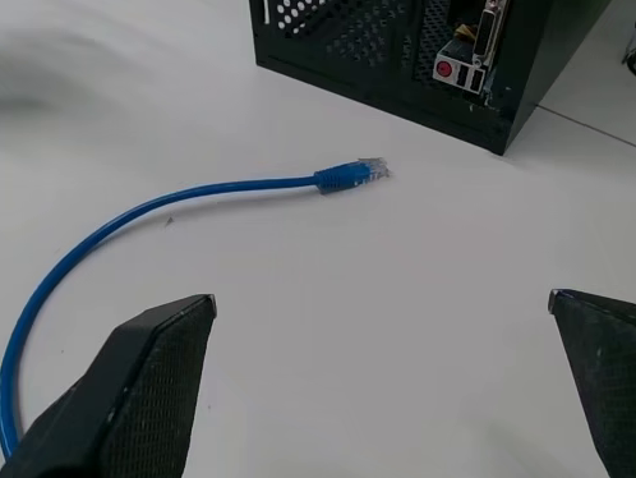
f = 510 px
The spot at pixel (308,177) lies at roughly 27.3 cm from the camera.
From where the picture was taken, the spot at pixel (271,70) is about 37.3 cm away.
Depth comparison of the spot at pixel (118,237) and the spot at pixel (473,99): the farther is the spot at pixel (473,99).
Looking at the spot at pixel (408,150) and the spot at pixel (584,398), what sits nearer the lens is the spot at pixel (584,398).
